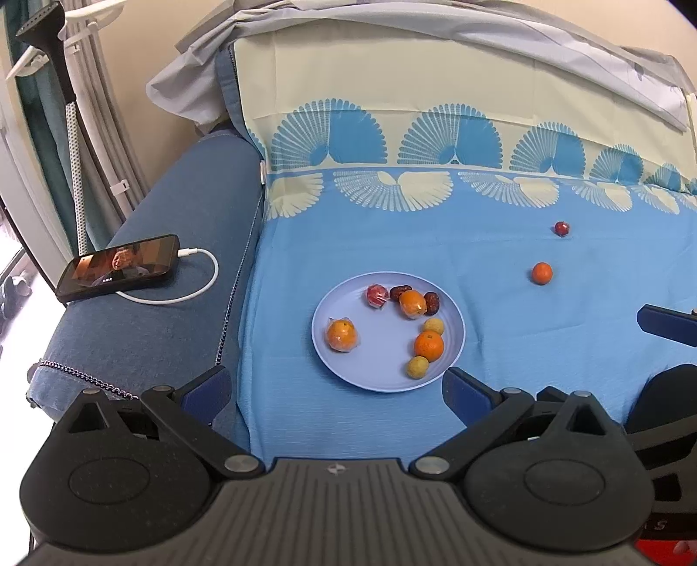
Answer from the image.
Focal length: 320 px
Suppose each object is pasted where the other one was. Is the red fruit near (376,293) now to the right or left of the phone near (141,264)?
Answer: left
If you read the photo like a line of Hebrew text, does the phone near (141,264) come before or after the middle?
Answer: after
